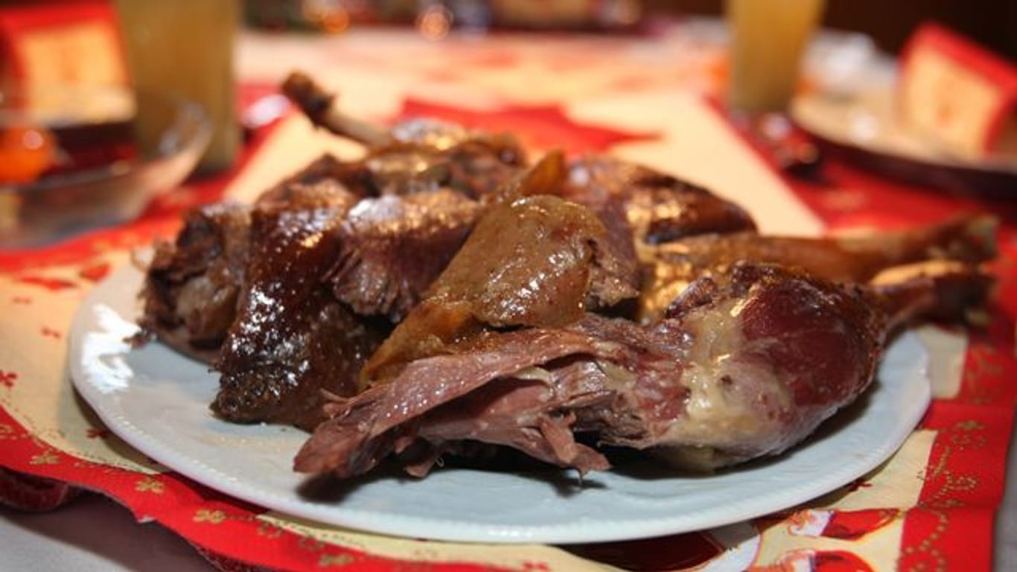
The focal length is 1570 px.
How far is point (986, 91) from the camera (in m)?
0.857
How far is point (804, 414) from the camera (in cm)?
44.5
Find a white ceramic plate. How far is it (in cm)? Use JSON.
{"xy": [447, 494], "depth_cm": 43.1}
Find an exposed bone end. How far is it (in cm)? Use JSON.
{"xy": [330, 111], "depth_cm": 63.6}
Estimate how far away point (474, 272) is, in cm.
46.7
